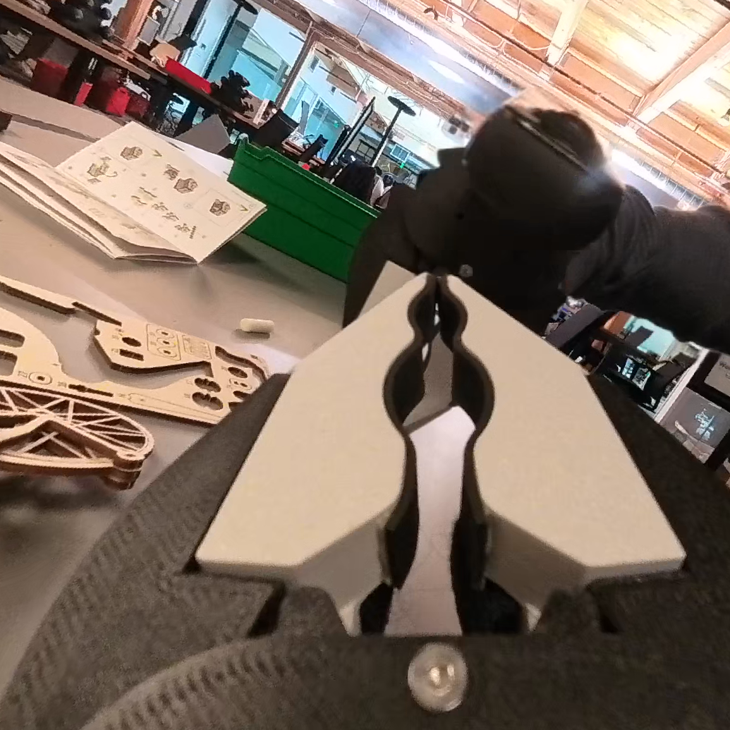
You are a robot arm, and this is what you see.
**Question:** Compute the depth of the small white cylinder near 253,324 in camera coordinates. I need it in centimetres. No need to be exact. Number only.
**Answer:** 38

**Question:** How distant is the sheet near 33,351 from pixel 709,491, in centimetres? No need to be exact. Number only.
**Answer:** 25

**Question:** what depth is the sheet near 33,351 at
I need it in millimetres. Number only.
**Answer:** 239

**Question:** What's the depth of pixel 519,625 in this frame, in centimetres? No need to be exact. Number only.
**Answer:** 20

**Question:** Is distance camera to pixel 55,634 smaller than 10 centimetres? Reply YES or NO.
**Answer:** YES

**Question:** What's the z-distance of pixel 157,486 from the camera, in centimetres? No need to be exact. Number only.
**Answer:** 8

